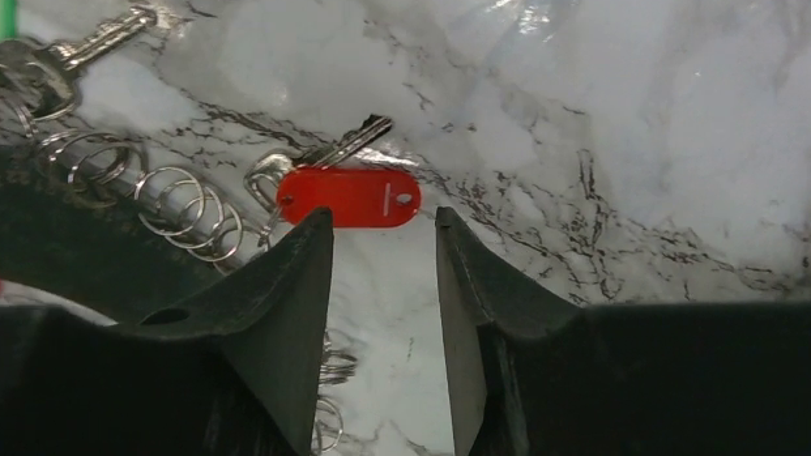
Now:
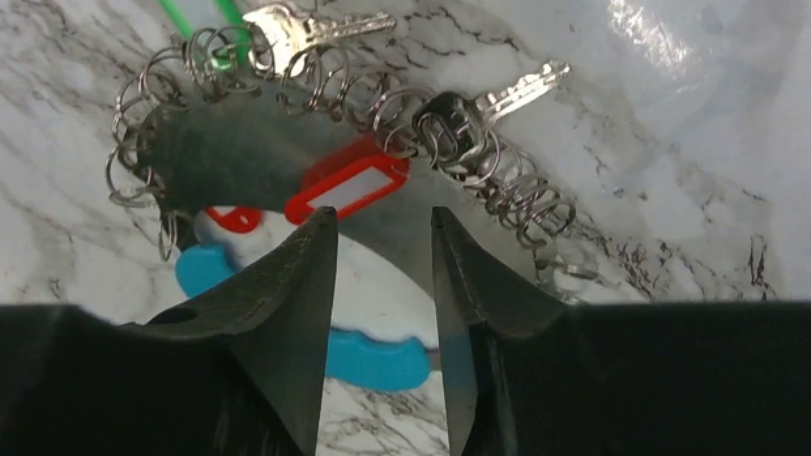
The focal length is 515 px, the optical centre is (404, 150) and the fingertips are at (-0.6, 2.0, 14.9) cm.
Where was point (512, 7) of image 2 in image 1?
out of view
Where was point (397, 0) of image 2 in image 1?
out of view
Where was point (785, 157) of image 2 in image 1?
[595, 67]
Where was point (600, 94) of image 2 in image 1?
[409, 24]
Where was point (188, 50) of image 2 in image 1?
out of view
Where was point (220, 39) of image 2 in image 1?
out of view
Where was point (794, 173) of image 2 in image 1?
[605, 82]
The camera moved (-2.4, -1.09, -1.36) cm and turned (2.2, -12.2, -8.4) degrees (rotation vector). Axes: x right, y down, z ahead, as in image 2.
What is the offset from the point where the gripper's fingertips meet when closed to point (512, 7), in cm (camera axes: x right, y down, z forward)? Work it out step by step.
Match in image 1: out of view, so can't triangulate
Estimated depth ~ 15.8 cm
Right of the camera = (x - centre x) * depth / focal length = (512 - 404) * 15.8 / 515 = 3.3 cm
Down from the camera = (y - centre y) * depth / focal length = (7 - 150) * 15.8 / 515 = -4.4 cm
Offset = (right, down, depth) - fingertips = (3.3, -4.4, 15.8) - (-0.6, 2.0, 14.9) = (3.9, -6.4, 0.9) cm
Between the fingers? no
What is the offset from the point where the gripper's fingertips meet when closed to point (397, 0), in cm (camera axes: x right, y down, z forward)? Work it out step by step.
Match in image 1: out of view, so can't triangulate
Estimated depth ~ 16.4 cm
Right of the camera = (x - centre x) * depth / focal length = (397 - 404) * 16.4 / 515 = -0.2 cm
Down from the camera = (y - centre y) * depth / focal length = (0 - 150) * 16.4 / 515 = -4.8 cm
Offset = (right, down, depth) - fingertips = (-0.2, -4.8, 16.4) - (-0.6, 2.0, 14.9) = (0.4, -6.8, 1.5) cm
Between the fingers? no
